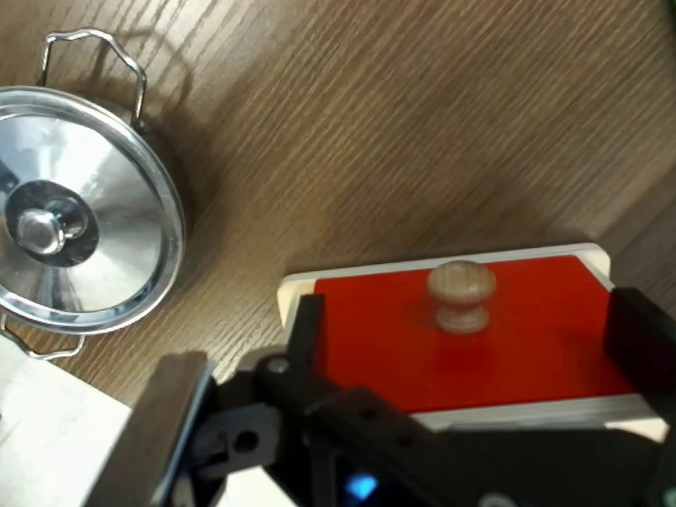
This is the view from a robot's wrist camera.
Operator: The knob at 462,289 from point 421,330, distance? Reply in plain English.
Robot: Roughly 0.8 inches in a straight line.
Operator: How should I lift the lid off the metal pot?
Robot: Grip the knob and lift straight up.
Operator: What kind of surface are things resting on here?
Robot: They are on a brown surface with a wood-grain pattern.
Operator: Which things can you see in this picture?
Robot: A lidded metal pot, a red-topped box lid or board with a wooden knob, and black gripper parts.
